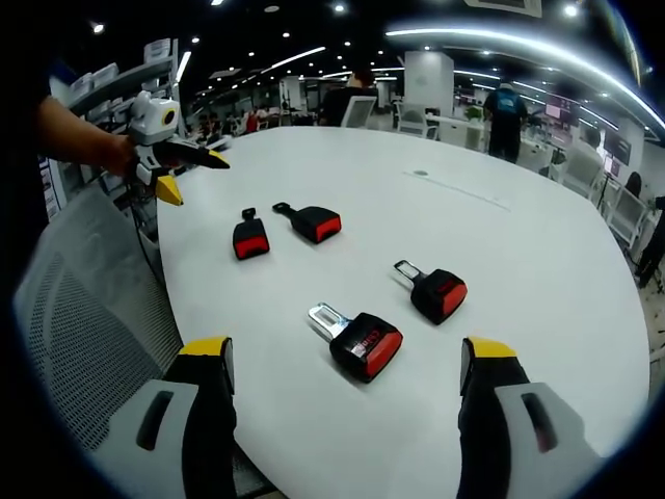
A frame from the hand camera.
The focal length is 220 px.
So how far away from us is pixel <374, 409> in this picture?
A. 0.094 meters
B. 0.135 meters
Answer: B.
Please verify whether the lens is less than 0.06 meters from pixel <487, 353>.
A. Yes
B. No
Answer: B.
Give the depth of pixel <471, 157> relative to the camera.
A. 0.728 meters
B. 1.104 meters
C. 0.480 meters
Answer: A.
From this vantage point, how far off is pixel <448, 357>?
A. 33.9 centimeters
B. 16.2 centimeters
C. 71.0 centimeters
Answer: B.
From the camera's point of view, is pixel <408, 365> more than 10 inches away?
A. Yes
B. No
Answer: B.
